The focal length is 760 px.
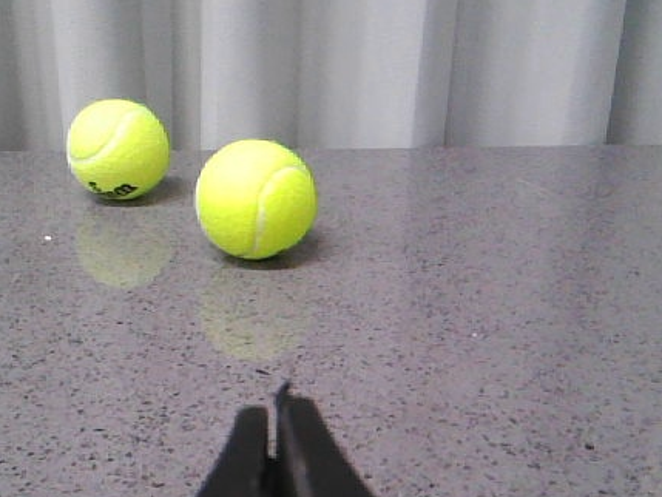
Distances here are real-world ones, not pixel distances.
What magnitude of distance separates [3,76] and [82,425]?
0.450 meters

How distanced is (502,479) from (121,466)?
0.130 meters

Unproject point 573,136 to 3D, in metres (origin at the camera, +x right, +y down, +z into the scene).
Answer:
(0.217, -0.101, 0.712)

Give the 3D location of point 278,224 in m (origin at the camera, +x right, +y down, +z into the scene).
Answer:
(-0.028, -0.013, 0.406)

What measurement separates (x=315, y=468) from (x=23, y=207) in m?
0.450

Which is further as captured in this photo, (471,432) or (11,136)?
(11,136)

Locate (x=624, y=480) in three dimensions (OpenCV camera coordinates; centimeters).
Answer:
(9.9, 7.9, 27.1)

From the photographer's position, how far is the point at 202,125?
25.99 inches

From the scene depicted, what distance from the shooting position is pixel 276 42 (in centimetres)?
64.2

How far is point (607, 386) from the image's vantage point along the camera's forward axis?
0.328m

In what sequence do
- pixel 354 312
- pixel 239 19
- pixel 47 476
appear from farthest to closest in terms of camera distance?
pixel 239 19 > pixel 354 312 > pixel 47 476

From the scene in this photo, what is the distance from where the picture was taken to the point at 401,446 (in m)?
0.278

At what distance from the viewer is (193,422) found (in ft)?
0.921

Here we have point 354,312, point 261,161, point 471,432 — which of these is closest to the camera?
point 471,432

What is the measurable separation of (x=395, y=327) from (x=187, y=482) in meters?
0.144

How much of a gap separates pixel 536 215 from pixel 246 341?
0.267 meters

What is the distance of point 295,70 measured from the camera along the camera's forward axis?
2.178 feet

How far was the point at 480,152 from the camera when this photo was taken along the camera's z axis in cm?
69.0

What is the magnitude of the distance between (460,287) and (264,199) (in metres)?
0.114

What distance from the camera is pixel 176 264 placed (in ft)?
1.369

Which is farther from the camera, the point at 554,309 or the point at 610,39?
the point at 610,39

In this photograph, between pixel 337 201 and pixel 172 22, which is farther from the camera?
pixel 172 22

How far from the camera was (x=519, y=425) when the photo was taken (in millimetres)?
296
